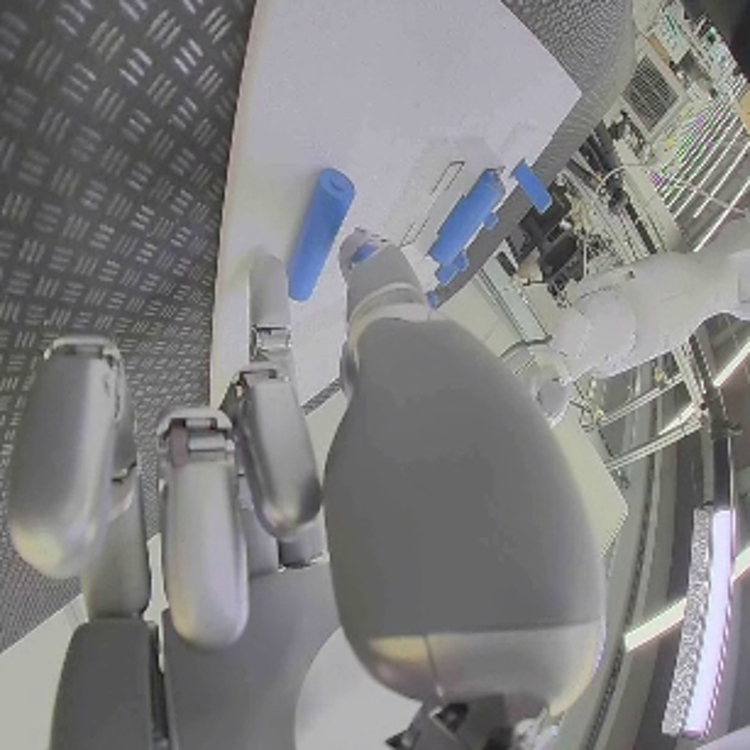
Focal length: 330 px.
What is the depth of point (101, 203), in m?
0.068
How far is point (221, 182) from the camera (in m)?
0.092
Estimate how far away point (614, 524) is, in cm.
109.4
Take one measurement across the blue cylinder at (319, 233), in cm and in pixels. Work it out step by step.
Actual size ≈ 4.9 cm
Edges: (296, 300), (340, 173)
Size in pixels = sqrt((340 - 296)^2 + (300 - 173)^2) = 134 px
